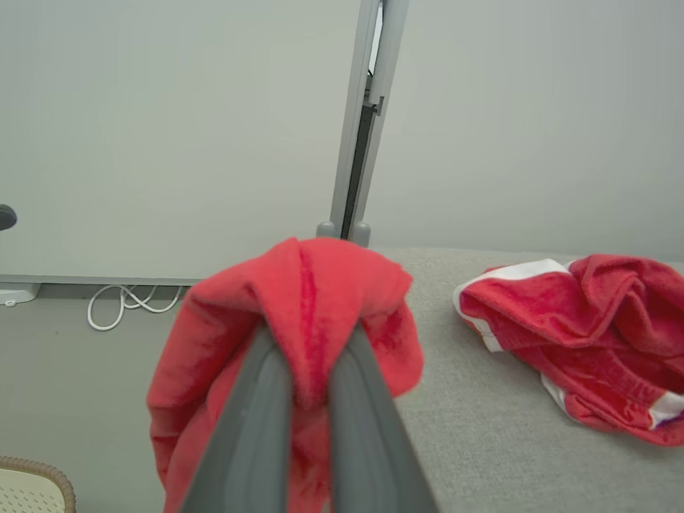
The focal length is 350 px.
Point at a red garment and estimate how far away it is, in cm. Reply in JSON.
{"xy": [646, 360], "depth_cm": 22.5}
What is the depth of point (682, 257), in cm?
90.3
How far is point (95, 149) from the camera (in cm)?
63.1
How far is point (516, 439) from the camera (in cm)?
22.6
